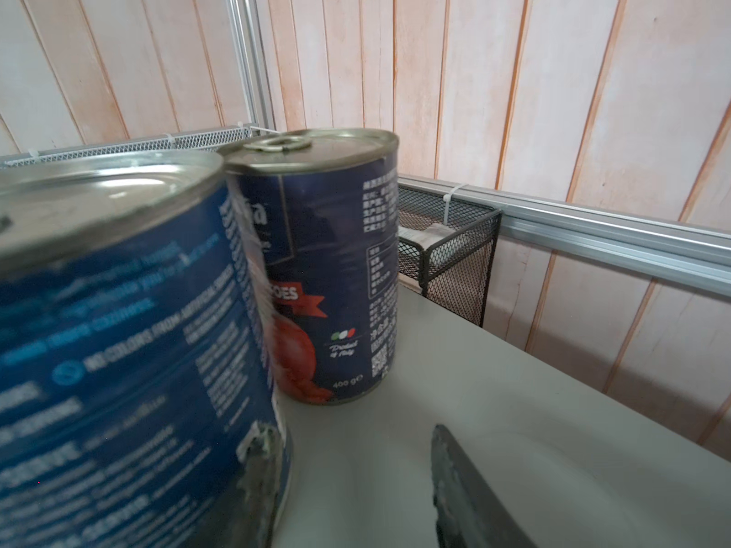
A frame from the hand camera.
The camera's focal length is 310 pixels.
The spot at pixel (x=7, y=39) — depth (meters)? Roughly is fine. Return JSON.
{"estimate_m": 0.33}
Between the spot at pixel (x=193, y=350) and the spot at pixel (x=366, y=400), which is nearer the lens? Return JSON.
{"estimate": "spot at pixel (x=193, y=350)"}
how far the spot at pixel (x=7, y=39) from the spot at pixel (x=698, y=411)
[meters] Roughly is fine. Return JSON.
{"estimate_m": 0.79}
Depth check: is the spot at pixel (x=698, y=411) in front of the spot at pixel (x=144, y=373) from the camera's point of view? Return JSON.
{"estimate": false}
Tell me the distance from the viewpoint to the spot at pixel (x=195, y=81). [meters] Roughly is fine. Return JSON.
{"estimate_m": 0.47}
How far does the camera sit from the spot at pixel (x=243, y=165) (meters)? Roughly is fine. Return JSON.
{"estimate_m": 0.10}
